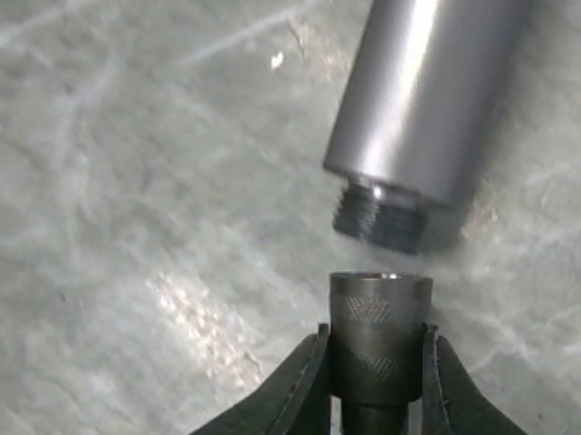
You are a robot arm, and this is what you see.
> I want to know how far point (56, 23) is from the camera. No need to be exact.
20cm
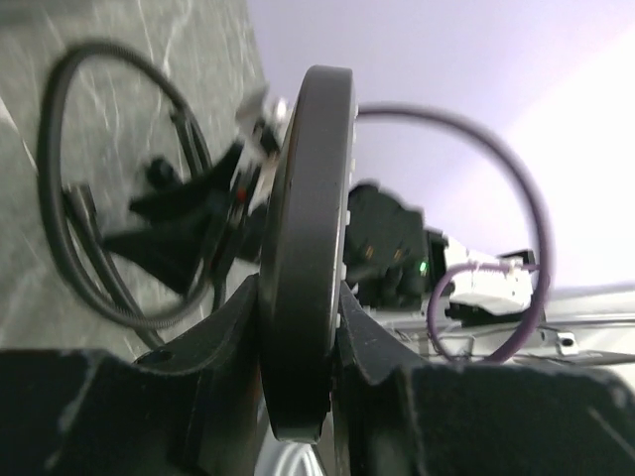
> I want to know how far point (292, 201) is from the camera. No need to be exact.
9cm
